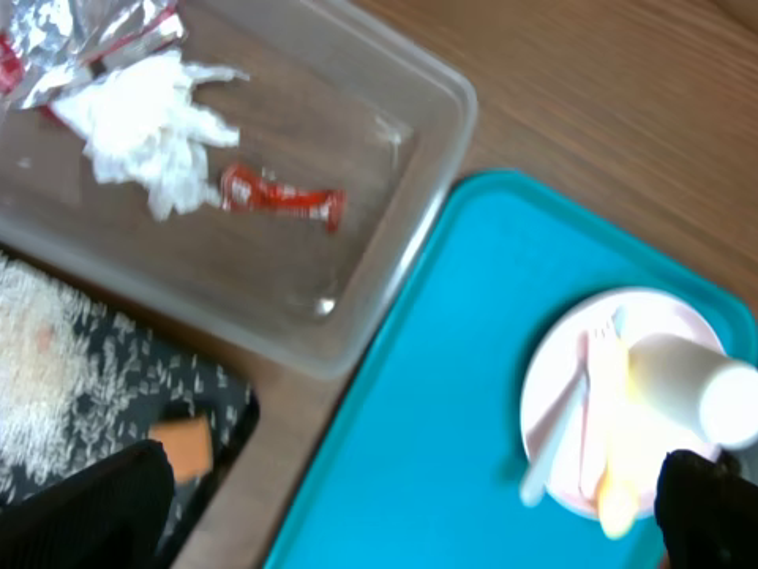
The left/right gap between the gripper fingers and the red wrapper at [250, 195] measures 11 centimeters to the left.
The fingertips would draw even with the red wrapper at [250, 195] after a forward move of 26 centimeters.
